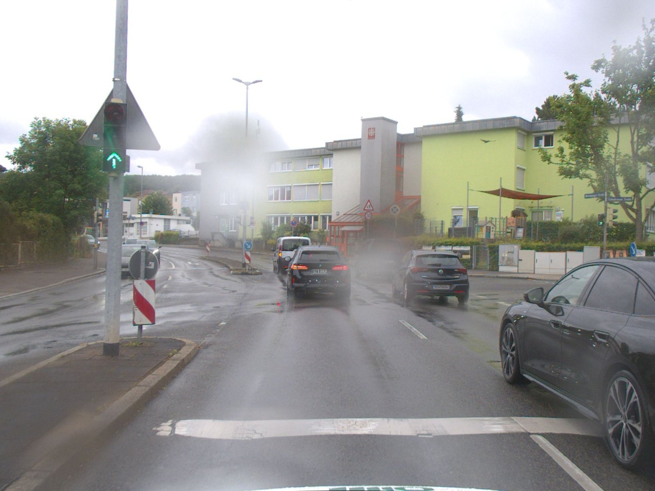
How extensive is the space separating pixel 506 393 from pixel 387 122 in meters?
54.7

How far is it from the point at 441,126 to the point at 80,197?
99.8ft

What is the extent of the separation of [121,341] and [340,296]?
10.7 metres

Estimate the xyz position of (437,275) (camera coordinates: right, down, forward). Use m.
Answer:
(2.97, 0.77, 17.69)

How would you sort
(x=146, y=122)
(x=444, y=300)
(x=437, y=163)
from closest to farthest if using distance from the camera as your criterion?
(x=146, y=122) < (x=444, y=300) < (x=437, y=163)

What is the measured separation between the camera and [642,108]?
114 ft

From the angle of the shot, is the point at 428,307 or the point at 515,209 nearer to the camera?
the point at 428,307

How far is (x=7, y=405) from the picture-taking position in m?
5.79

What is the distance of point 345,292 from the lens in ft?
61.5

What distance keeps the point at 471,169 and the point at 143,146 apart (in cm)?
4957

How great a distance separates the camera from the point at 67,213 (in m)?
41.0

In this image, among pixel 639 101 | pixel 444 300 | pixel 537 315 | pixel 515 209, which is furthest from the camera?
pixel 515 209

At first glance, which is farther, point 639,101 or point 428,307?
point 639,101

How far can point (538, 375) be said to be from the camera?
6.70m

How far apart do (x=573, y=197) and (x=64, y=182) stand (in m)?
38.0

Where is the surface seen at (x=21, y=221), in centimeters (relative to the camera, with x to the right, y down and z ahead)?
(-1566, -120, 3438)

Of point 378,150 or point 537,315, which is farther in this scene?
point 378,150

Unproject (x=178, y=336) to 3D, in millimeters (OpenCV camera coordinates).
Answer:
(-2074, 1216, 9298)

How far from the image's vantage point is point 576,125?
34494mm

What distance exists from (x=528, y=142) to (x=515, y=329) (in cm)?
5122

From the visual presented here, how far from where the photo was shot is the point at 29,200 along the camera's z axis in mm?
40433

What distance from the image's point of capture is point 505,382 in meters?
7.37

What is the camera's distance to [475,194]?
182 ft
